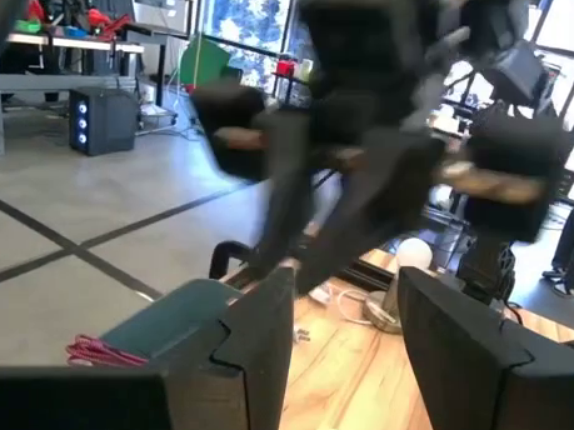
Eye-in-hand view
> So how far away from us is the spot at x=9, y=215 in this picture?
2.444 metres
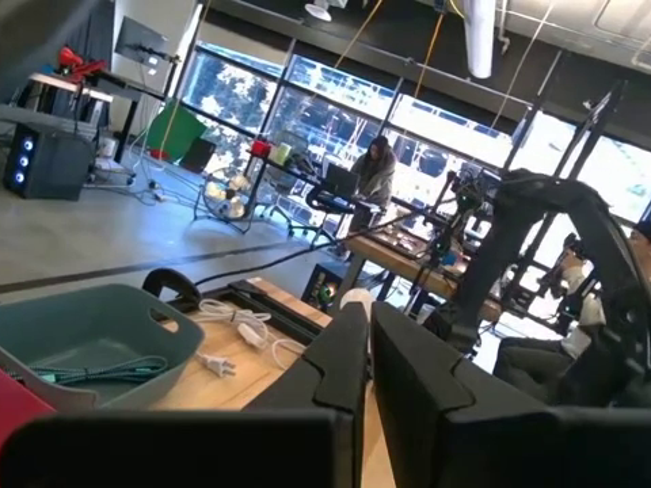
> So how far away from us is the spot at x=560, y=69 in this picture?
4.107 metres
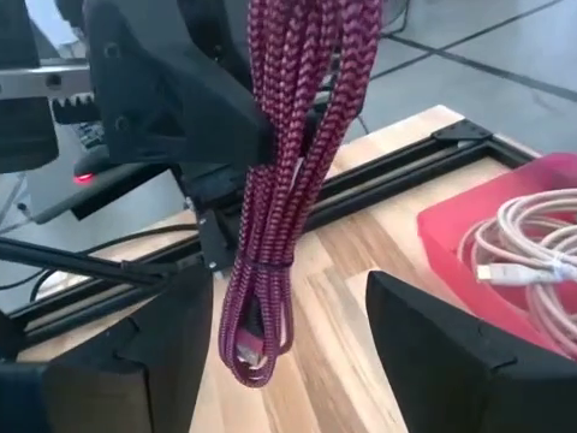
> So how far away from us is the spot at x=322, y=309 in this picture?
0.448 metres
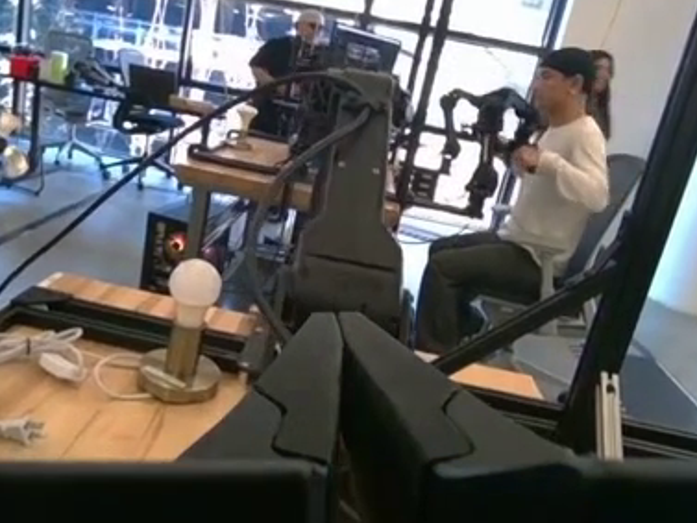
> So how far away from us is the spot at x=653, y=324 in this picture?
4.035 metres
